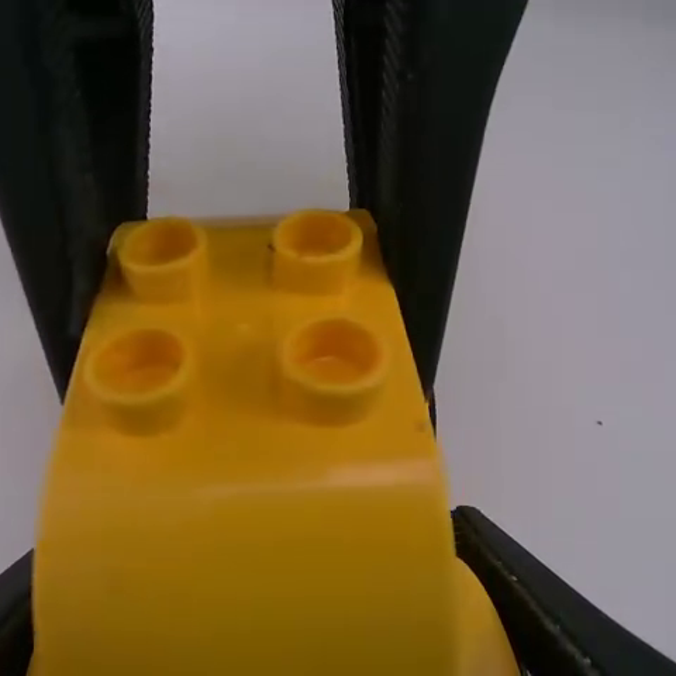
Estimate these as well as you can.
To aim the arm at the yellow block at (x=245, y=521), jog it 0.1 inches to the left and 1.5 inches up.
